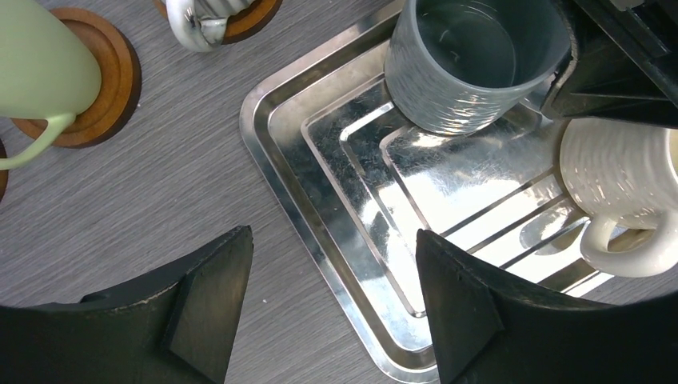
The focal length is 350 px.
depth to the surface at <354, 156>	27 cm
spatial distance the surface at <463, 145> to the surface at <281, 244>	16 cm
the surface at <380, 247> depth value	27 cm
